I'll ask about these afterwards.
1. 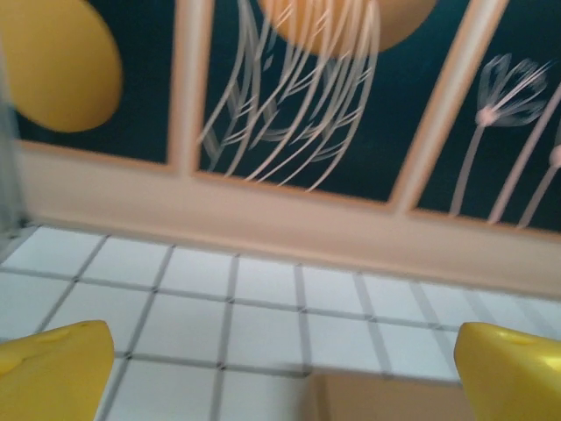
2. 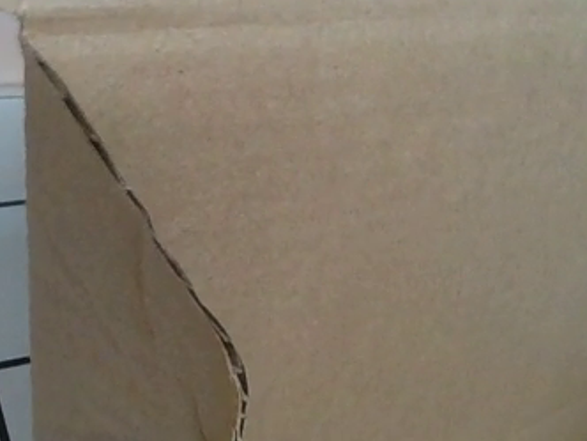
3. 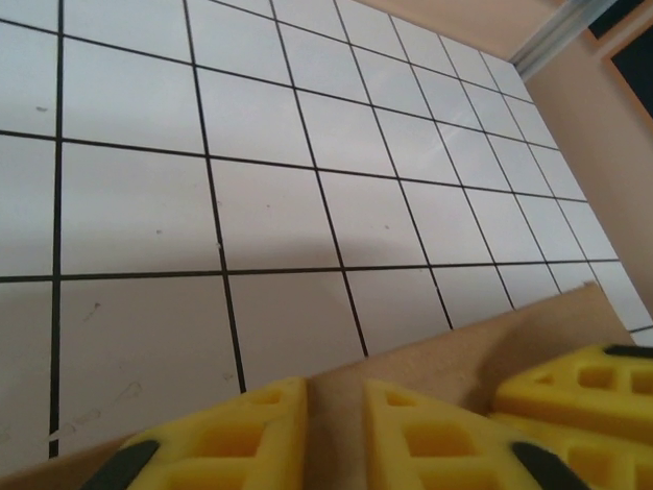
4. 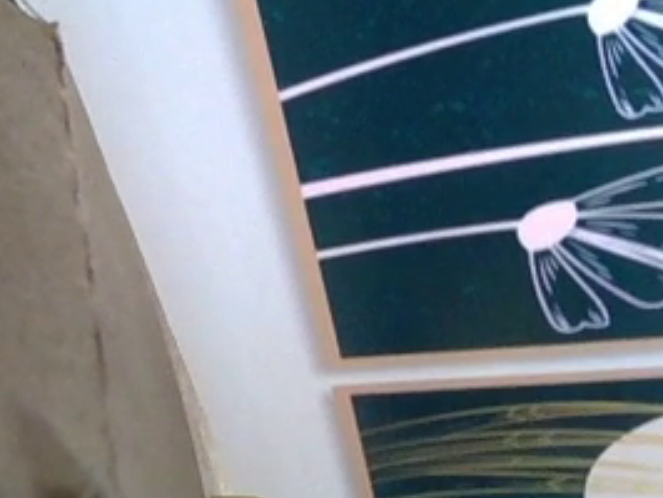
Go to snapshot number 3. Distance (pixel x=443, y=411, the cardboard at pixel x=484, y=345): 7.8 cm.
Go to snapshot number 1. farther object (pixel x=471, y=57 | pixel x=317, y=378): Pixel x=471, y=57.
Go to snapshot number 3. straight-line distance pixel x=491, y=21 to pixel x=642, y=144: 31.6 cm.
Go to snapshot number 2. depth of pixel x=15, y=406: 26.9 cm.
